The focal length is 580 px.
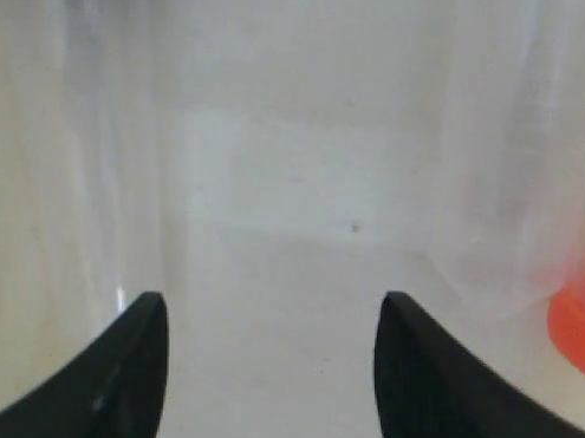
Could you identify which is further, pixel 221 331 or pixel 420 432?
pixel 221 331

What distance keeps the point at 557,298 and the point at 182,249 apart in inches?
3.89

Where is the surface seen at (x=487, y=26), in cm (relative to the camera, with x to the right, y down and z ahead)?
(4.2, -4.2, 12.5)

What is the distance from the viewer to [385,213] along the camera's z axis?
14.9 cm

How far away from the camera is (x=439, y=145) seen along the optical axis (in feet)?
0.458

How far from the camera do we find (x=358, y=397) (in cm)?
17.9

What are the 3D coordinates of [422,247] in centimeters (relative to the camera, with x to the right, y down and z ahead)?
(3.4, 0.7, 15.3)

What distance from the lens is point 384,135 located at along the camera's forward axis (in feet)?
0.458

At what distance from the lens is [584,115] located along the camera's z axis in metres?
0.132

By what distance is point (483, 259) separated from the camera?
153 mm

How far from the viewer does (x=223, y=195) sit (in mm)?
151

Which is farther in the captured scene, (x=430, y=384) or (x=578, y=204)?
(x=578, y=204)

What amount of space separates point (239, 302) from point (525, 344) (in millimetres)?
79

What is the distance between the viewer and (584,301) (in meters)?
0.152

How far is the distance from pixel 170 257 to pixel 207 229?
0.014 metres

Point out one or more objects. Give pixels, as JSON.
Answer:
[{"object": "blue-capped tube", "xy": [67, 64]}]

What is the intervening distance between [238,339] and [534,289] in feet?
0.270

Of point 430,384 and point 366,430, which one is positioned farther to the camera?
point 366,430
